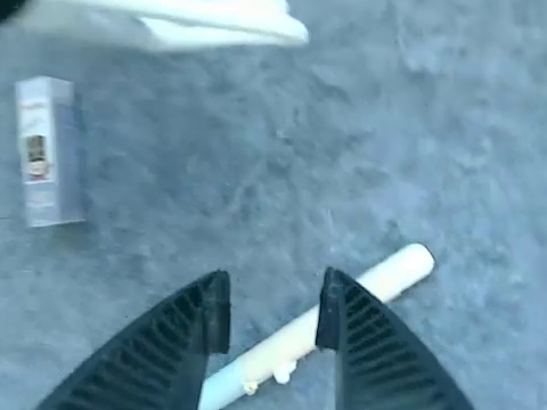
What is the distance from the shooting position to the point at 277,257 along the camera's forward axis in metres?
0.193

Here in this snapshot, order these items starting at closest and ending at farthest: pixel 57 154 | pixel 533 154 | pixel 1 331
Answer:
pixel 533 154
pixel 57 154
pixel 1 331

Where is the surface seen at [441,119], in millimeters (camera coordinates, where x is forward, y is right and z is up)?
(176, 57, 29)

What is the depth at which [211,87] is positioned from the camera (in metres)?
0.200

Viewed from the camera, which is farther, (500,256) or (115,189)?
(115,189)

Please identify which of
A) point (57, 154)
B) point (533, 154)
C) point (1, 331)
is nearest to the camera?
point (533, 154)

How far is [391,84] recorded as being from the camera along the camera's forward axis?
180 millimetres

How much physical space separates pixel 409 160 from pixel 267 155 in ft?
0.170

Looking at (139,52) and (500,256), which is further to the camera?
(139,52)

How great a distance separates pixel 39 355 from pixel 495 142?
20.5 cm

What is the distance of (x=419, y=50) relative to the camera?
178 mm

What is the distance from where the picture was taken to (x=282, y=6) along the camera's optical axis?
0.191 m

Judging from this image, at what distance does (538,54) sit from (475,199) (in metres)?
0.051

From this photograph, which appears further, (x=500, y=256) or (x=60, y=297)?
(x=60, y=297)

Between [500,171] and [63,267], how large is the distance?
178mm

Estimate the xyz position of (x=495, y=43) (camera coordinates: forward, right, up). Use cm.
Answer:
(17.1, 7.4, 5.4)

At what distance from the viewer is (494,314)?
17.2 cm

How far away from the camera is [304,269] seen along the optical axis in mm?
190

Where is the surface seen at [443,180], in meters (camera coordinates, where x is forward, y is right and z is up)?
(0.176, 0.058, 0.008)

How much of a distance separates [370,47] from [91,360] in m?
0.139

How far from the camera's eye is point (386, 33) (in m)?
0.181

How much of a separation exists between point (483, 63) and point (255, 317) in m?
0.121

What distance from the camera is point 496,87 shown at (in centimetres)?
17.1
